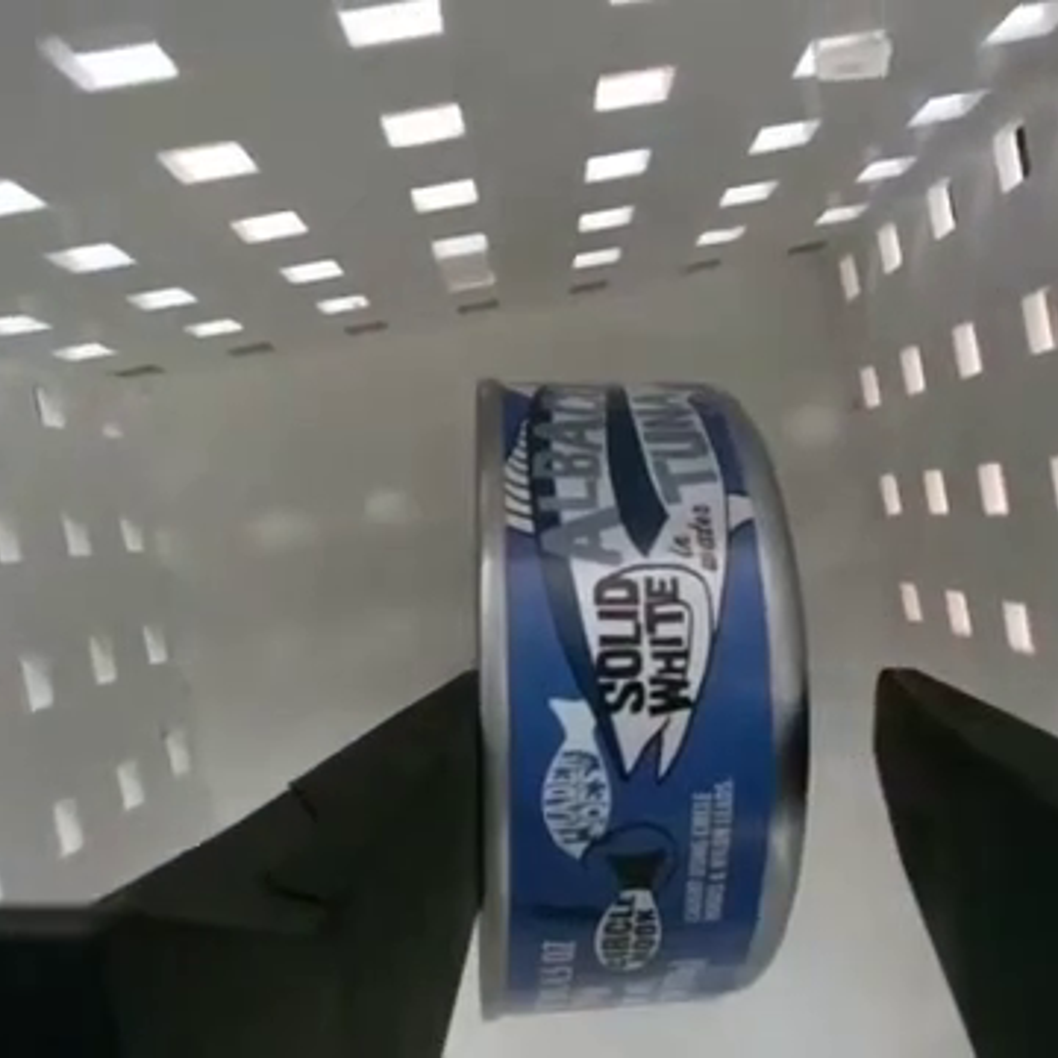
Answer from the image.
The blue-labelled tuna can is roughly 31 millimetres across.
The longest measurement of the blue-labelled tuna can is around 68 millimetres.
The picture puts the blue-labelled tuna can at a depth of 92 millimetres.
